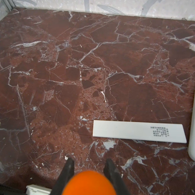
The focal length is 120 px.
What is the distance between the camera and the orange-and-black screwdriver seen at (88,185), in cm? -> Around 6cm.
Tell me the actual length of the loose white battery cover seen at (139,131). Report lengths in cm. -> I make the loose white battery cover seen at (139,131) about 15cm.
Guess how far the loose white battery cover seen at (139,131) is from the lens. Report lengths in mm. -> Roughly 206mm from the viewpoint.
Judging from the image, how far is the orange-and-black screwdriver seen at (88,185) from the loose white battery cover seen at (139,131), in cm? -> Best guess: 17cm.
